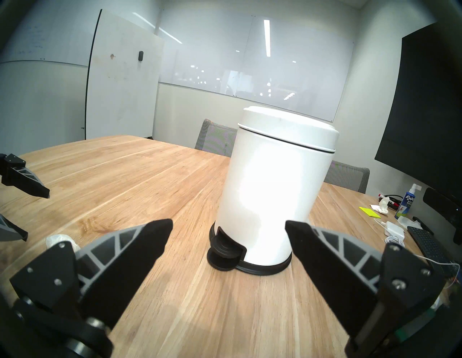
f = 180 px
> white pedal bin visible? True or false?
true
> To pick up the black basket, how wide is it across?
No black basket in view, so I can't say.
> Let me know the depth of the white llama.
There isn't a white llama in this view.
